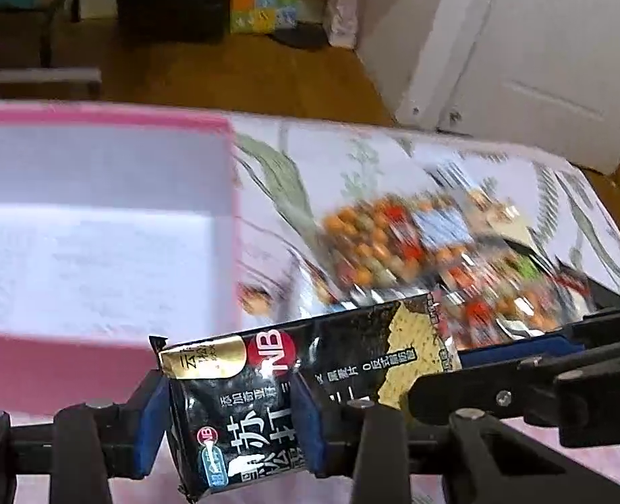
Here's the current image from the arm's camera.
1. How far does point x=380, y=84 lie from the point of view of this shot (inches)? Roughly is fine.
63in
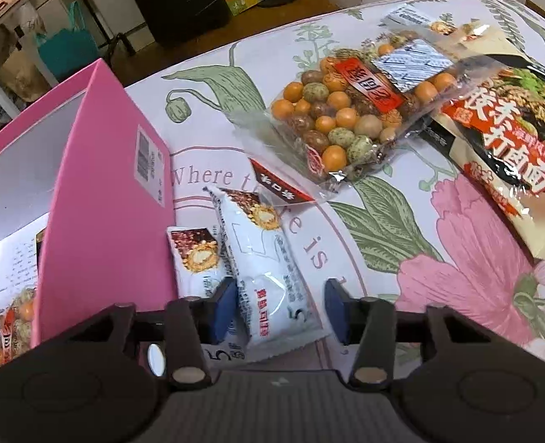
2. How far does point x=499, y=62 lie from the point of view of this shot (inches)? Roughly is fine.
6in
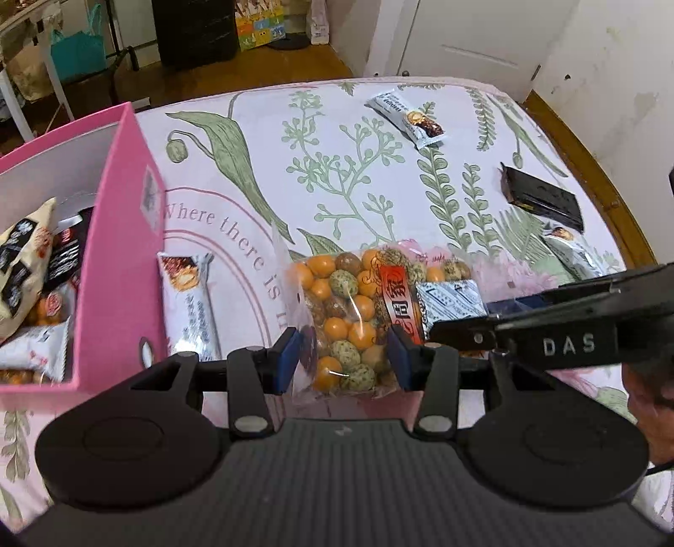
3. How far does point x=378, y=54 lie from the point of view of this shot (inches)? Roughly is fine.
42in
